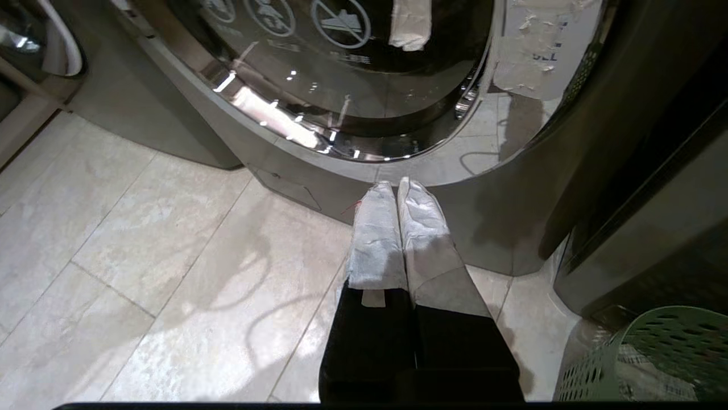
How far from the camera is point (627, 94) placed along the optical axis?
30.1 cm

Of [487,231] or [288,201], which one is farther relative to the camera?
[288,201]

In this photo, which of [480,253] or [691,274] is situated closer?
[691,274]

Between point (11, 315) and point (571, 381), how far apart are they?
127.0 cm

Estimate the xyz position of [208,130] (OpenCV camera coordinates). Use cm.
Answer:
(-36.5, -17.8, 84.3)

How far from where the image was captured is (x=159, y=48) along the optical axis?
0.516 metres

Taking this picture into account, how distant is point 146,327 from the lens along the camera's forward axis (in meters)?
0.852

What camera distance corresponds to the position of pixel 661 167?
35.5 centimetres

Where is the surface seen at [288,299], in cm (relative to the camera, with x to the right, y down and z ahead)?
(-17.5, 20.6, 82.2)

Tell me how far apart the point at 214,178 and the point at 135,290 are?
34.3 cm

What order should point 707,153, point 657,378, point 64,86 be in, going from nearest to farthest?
point 707,153 < point 657,378 < point 64,86

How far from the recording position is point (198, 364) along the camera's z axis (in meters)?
0.790

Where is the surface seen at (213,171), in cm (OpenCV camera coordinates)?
(-43.2, -10.1, 103.0)

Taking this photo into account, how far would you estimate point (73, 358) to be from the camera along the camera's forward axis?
847 millimetres

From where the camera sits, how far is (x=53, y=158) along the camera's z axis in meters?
1.165

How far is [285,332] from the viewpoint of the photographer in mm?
788

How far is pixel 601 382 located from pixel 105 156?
134.5 cm

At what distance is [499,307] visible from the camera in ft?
2.412

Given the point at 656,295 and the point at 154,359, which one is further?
the point at 154,359

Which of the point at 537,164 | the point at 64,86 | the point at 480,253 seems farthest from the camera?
the point at 64,86

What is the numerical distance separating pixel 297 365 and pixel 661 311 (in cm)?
62.4

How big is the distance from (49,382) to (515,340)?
3.376 ft

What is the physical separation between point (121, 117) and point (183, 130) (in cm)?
23.9
